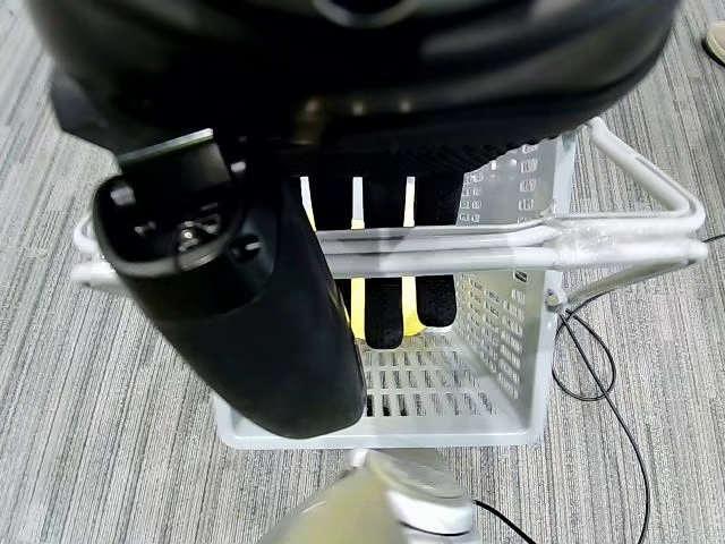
Judge whether the spot at pixel (440,181) lies more than 200 millimetres away from the camera. no
Depth estimate for the spot at pixel (153,274), please. (in millimeters) Digits only. 53
Compute the depth of the spot at pixel (135,460) in camera coordinates. (in millimeters) Digits only. 603
What's the camera's distance to the spot at pixel (628,527)? (in millimeters) Digits only. 576
Using depth, how far is the spot at pixel (153,274) from the spot at pixel (194,401)? (in millimeters) Digits only. 683
What is the depth value of the spot at pixel (194,401)? (in millimeters) Digits only. 635
